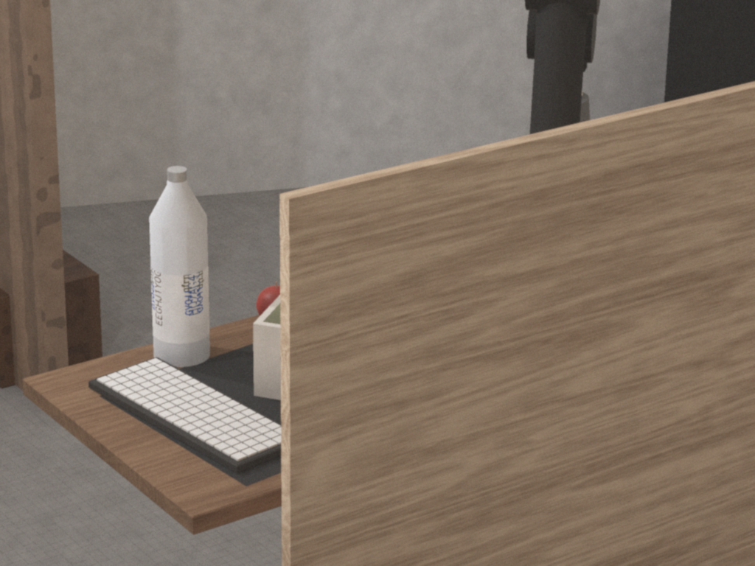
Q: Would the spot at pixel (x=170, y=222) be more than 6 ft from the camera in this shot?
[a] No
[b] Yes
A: [b]
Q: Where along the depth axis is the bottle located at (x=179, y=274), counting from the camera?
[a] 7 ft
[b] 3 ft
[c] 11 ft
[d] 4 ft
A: [c]
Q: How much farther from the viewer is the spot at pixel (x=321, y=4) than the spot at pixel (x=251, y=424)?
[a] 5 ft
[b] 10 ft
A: [b]
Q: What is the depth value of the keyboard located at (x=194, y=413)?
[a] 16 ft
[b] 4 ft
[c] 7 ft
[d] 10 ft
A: [d]
